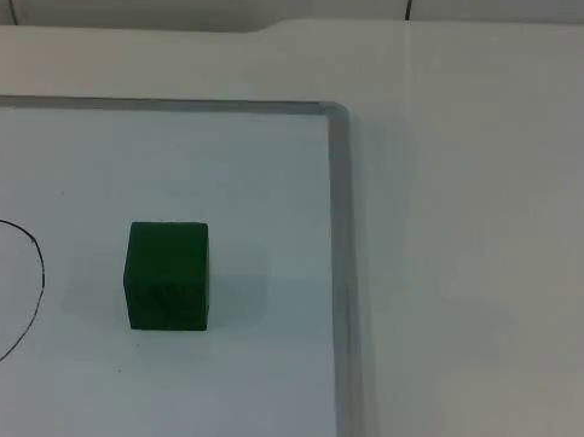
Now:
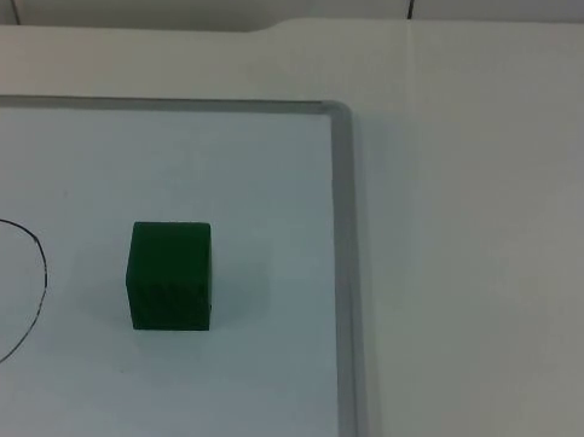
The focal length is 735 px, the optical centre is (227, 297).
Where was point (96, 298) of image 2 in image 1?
[93, 298]
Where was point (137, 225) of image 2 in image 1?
[134, 225]
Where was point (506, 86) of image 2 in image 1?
[503, 87]
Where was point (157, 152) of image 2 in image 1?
[155, 152]
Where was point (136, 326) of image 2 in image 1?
[133, 326]
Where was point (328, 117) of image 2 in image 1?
[325, 118]
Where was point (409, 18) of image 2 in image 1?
[407, 19]
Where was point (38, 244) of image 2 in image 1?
[35, 244]
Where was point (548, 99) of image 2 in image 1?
[545, 100]
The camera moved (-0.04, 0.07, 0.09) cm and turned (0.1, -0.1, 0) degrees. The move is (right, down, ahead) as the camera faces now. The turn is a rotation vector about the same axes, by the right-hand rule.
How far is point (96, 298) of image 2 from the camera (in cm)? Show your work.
Match in image 1: (93, 298)
Lens distortion: small
Without the rotation = (93, 298) rotated by (-0.1, 0.1, 0) degrees = (94, 299)
Disparity in x = 94 − 96 = -2 px, too small to triangulate
Estimated depth ≈ 49.4 cm
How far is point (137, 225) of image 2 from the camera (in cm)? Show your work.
Match in image 1: (134, 225)
Lens distortion: small
Without the rotation = (134, 225) rotated by (-0.1, 0.1, 0) degrees = (135, 226)
Disparity in x = 135 − 137 = -2 px, too small to triangulate
Estimated depth ≈ 46.4 cm
